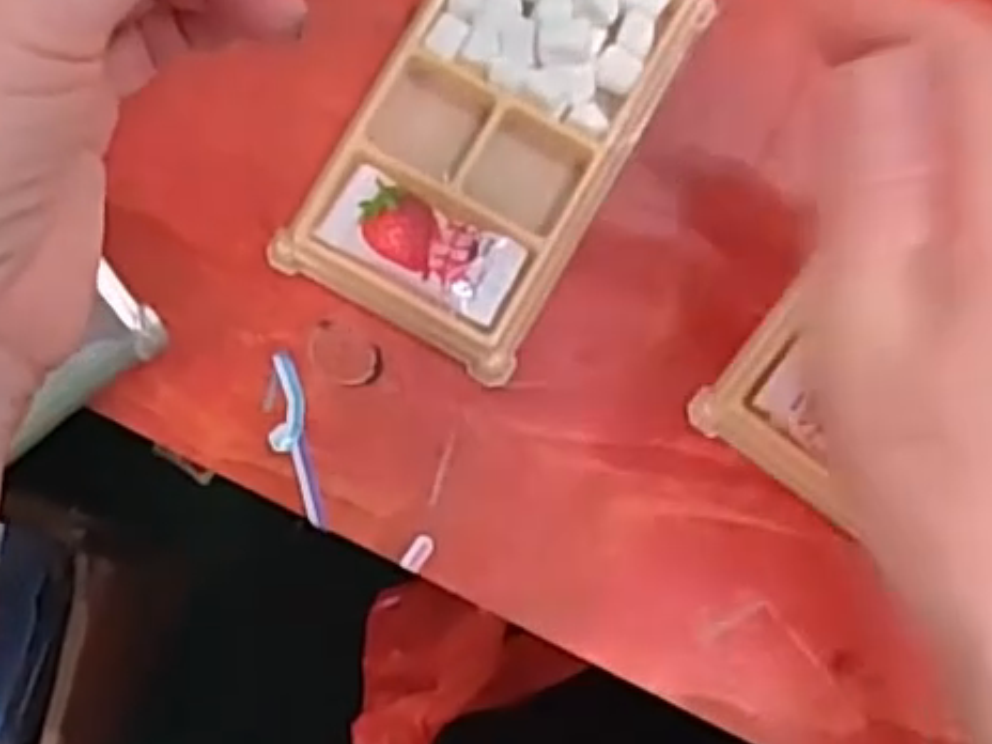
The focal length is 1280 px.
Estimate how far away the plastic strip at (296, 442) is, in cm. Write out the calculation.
Endpoints: (283, 352), (312, 526)
Real size ≈ 5.3 cm
Size in the image = √((312 − 283)² + (526 − 352)²) = 176 px
Distance = focal length × real size ÷ size in the image = 1280 × 5.3 ÷ 176 = 38.5 cm
